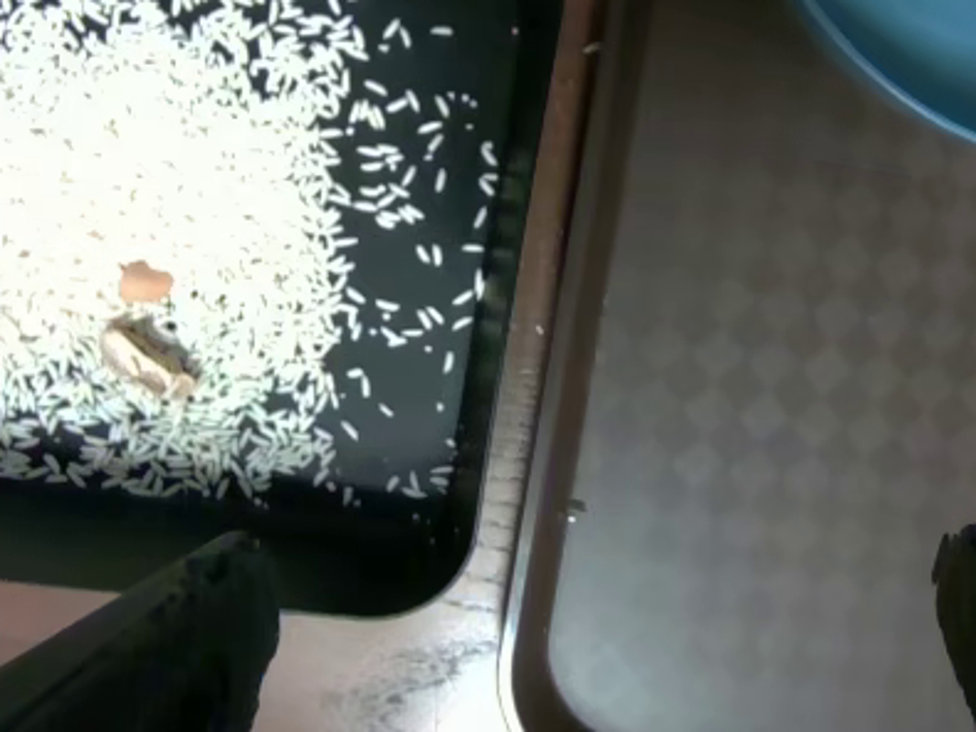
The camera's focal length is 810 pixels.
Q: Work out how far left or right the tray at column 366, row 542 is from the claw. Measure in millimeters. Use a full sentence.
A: Compared with the fingertips, the tray at column 366, row 542 sits off to the side by 69 mm left.
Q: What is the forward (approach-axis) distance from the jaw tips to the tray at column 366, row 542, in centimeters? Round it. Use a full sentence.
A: Looking down the gripper's axis, the fingertips are behind the tray at column 366, row 542 by 11 cm.
